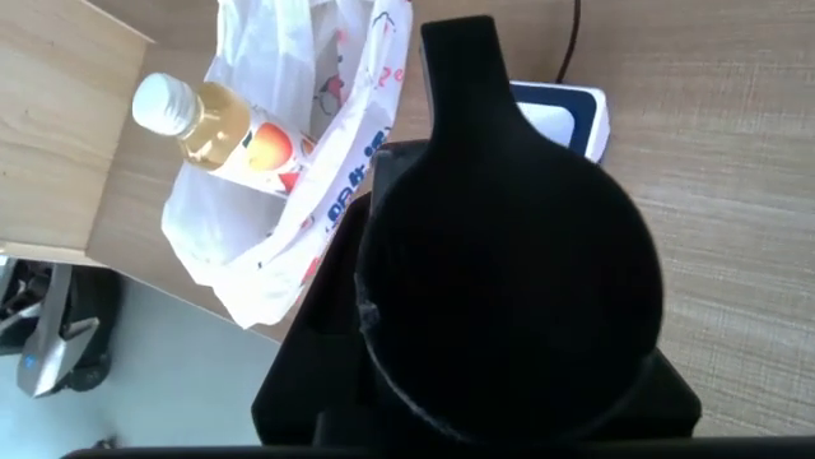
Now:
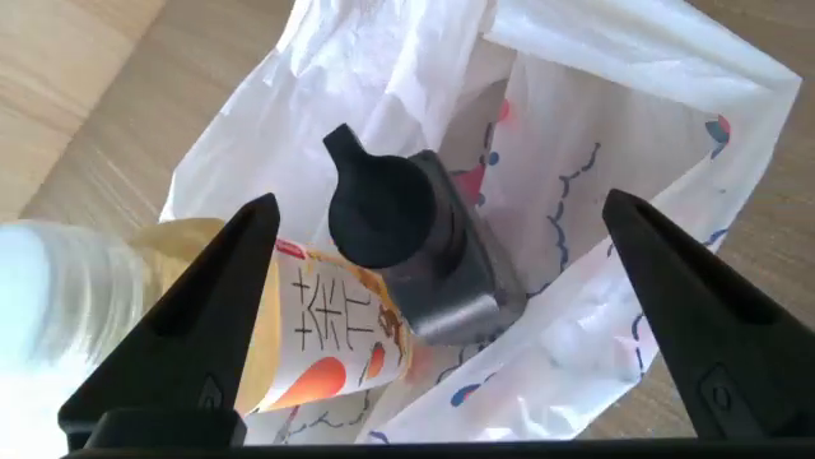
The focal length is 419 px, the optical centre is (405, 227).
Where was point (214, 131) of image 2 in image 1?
hidden
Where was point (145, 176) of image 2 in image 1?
[165, 170]
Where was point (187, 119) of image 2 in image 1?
hidden
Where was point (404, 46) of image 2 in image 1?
[278, 25]
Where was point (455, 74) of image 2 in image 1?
[307, 30]
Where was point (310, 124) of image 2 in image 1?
[248, 86]
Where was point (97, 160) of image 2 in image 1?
[130, 177]
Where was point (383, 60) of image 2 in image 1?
[272, 36]
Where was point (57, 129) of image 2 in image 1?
[97, 170]
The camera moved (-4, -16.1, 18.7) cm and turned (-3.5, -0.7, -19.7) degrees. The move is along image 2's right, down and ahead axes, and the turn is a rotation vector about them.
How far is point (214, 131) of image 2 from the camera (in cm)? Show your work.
In image 1: hidden, so can't triangulate
Depth ≈ 25.0 cm
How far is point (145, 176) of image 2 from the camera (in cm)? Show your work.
In image 1: (165, 170)
Lens distortion: small
Without the rotation = (165, 170) rotated by (3.5, 0.7, 19.7) degrees = (206, 67)
Parallax in y = 67 − 176 = -109 px
Pixels from centre = 67 − 227 = -160 px
Depth = (focal length × move down − pixels from centre × move ahead) ÷ parallax = (419 × (-16.1) − (-160) × 18.7) ÷ (-109) = (-6745.9 − (-2992)) ÷ (-109) = -3753.9 ÷ (-109) = 34.4 cm
